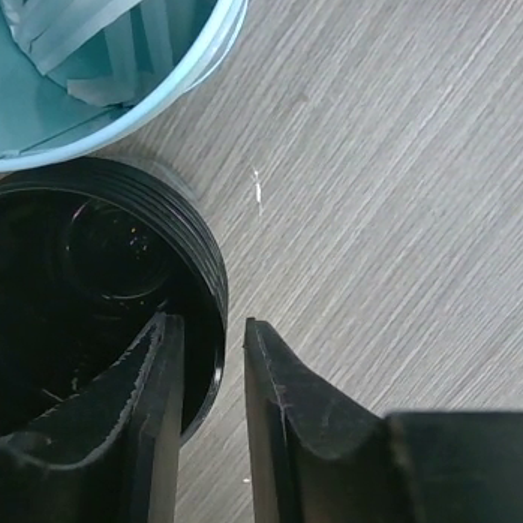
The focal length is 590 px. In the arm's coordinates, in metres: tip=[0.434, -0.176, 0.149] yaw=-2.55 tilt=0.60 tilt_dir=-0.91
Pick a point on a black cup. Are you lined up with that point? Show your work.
Black cup: at (24, 289)
Going straight down, the gripper lands at: (227, 215)
Offset right in the image: about -0.074 m
Offset up in the image: about -0.015 m
Image right, in the arm's axes = (cos(yaw), sin(yaw)) = (cos(-2.55), sin(-2.55)) = (-0.830, -0.558)
Image up, in the arm's axes = (-sin(yaw), cos(yaw)) = (0.558, -0.830)
Move = offset right * image right + offset up * image up = -0.074 * (-0.830, -0.558) + (-0.015) * (0.558, -0.830) = (0.053, 0.054) m
New position = tip + move = (0.434, -0.176) + (0.053, 0.054) = (0.487, -0.122) m
Length of the move = sqrt(0.053^2 + 0.054^2) = 0.076 m
Lined up (within 0.02 m)? 0.076 >= 0.02, so no
